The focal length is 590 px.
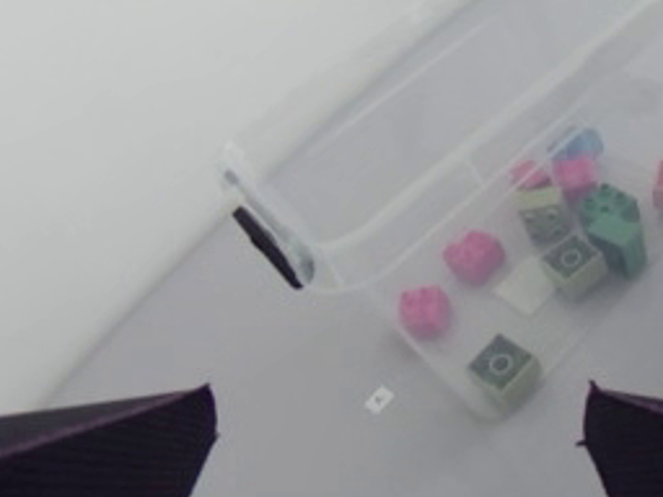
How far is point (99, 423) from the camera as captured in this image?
71mm

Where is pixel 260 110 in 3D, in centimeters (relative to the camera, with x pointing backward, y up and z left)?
(-70.0, 16.8, 8.9)

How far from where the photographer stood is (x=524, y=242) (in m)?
0.258

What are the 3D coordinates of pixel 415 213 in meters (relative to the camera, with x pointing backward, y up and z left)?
(-0.209, 0.013, -0.030)

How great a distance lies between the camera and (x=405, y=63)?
37.6 centimetres

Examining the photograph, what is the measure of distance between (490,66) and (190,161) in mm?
391

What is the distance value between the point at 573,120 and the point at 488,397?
0.531ft

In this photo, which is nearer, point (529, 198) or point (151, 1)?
point (529, 198)

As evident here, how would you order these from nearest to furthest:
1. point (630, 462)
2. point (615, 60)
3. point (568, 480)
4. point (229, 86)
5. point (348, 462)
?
point (630, 462) → point (615, 60) → point (568, 480) → point (348, 462) → point (229, 86)

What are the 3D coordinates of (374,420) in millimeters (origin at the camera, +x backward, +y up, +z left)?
(-377, -114, -27)

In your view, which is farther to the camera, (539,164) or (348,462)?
(348,462)

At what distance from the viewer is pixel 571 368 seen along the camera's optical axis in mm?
323

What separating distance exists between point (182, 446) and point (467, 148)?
0.522 feet

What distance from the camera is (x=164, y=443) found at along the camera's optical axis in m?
0.086

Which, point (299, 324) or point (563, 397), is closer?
point (563, 397)

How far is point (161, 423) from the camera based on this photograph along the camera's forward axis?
86 millimetres

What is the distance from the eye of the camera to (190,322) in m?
0.587

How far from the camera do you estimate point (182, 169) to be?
0.668m

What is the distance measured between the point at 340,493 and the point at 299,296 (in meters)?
0.204

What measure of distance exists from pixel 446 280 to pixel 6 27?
53.2 cm

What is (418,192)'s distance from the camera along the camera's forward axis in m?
0.209

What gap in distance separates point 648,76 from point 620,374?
0.167 metres

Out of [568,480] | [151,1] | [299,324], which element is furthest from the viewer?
[151,1]
